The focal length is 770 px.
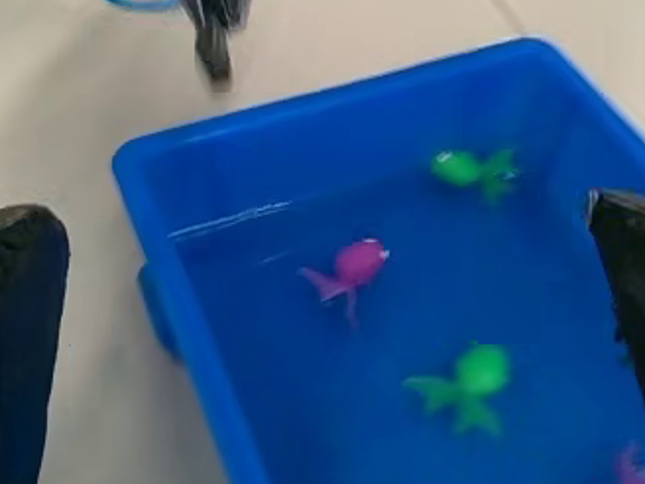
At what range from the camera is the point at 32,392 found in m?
0.081

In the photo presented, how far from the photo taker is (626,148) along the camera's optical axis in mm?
316

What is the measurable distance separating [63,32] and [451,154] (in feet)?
0.891

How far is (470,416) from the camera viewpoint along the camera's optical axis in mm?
299

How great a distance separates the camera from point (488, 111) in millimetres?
341

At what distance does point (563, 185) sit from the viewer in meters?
0.355

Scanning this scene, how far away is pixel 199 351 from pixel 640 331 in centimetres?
17.2

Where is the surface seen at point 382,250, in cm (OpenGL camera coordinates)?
(2.6, -0.3, -33.6)

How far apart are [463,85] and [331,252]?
9.2cm

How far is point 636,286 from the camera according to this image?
0.295ft

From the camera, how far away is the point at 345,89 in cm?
30.8

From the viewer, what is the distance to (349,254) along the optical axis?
1.091 ft

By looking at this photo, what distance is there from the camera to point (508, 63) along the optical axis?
326 millimetres

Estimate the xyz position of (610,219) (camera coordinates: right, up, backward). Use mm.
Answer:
(36, 3, -97)

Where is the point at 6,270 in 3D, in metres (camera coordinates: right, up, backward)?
(-0.031, -0.003, -0.075)

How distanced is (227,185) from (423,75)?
0.093 m
